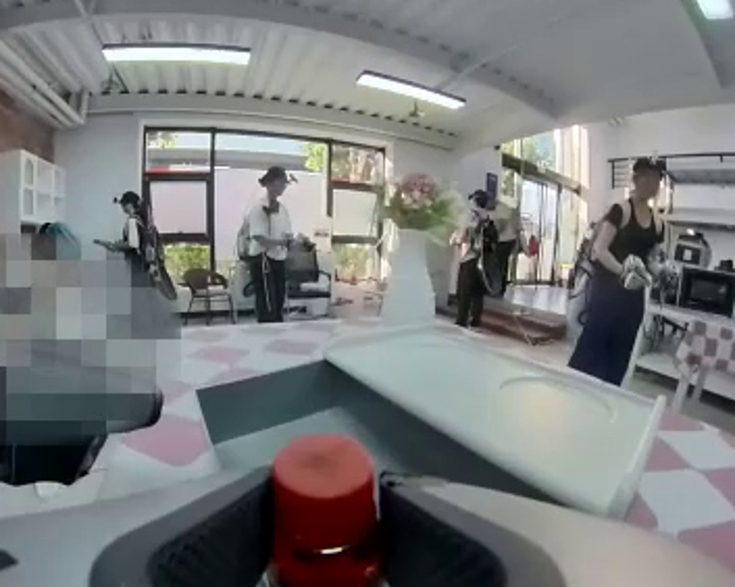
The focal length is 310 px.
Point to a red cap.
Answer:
(327, 521)

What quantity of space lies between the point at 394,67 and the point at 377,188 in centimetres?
195.0

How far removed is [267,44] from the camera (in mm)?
2580

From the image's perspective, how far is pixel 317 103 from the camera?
4.047 m

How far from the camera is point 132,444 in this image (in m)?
0.209

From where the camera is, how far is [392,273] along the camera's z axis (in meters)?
0.613

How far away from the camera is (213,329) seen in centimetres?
57.0

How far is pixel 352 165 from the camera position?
15.612 feet

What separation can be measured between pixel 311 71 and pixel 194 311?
3.239 meters

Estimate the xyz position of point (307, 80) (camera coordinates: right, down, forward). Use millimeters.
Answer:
(-661, -2597, 3391)

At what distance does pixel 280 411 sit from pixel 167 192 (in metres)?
4.616

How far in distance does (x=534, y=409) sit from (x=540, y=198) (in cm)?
714.3

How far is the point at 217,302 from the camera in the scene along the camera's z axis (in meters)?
3.789

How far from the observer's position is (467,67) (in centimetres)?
277.3

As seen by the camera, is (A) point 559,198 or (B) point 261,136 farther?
(A) point 559,198

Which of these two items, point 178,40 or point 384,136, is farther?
point 384,136

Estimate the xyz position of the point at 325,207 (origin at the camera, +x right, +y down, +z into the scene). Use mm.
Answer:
(-619, -1329, 4715)

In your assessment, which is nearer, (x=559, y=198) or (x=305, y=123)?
(x=305, y=123)
